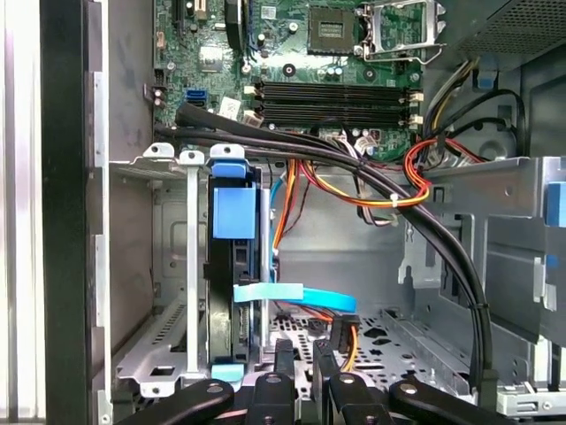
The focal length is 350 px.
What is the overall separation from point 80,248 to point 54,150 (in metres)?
0.046

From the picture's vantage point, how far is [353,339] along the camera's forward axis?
0.648 ft

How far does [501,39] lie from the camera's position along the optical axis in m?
0.278

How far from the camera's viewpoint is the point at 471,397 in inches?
7.23

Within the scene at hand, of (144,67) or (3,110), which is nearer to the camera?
(144,67)

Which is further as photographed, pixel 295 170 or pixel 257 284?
pixel 295 170

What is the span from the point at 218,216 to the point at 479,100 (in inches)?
10.45

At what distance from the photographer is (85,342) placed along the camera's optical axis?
16.1cm

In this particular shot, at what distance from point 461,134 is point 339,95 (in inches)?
5.16

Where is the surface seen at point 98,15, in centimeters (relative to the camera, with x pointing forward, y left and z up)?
(16.3, 8.7, 9.5)

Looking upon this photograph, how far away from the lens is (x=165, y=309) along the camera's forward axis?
299 millimetres

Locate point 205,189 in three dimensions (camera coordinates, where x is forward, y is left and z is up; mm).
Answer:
(198, 44, 15)

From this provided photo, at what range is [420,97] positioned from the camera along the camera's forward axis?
0.309 metres

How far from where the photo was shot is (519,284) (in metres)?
0.204

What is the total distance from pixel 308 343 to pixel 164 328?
112 mm

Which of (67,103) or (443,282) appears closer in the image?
(67,103)

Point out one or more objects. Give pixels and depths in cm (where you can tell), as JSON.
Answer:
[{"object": "light blue cable", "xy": [292, 297]}, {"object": "disk", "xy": [236, 266], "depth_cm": 18.6}]

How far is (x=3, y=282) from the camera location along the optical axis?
326 millimetres
